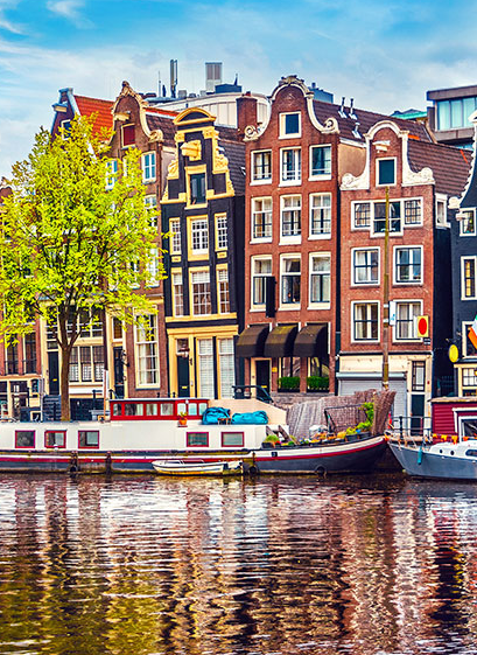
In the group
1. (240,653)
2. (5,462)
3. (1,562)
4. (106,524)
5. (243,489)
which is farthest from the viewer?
(5,462)

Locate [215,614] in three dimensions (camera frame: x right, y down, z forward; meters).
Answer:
(-0.52, 6.33, 33.00)

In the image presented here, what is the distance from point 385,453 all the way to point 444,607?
34749mm

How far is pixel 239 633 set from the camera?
30872mm

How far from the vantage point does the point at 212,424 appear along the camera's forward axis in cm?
7425

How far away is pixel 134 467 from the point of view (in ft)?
242

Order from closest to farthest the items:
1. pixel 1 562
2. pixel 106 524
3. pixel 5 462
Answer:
pixel 1 562 → pixel 106 524 → pixel 5 462

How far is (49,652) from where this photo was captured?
95.0ft

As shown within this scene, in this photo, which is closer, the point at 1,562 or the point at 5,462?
the point at 1,562

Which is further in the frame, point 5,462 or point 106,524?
point 5,462

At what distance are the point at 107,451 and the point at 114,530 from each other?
82.7 feet

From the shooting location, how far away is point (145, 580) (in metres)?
38.0

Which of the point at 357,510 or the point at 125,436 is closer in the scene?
the point at 357,510

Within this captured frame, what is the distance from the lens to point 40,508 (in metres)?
58.1

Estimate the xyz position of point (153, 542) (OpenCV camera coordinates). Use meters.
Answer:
(-2.64, 6.64, 46.15)

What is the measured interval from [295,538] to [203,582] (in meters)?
9.09

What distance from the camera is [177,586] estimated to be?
3689 centimetres

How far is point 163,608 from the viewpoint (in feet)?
111

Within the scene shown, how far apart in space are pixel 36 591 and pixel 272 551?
356 inches

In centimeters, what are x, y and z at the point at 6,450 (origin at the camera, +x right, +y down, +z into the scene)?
(-1206, 637, 7721)

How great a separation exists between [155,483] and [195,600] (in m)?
34.2

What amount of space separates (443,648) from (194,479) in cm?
4164

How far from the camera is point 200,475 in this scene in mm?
71040
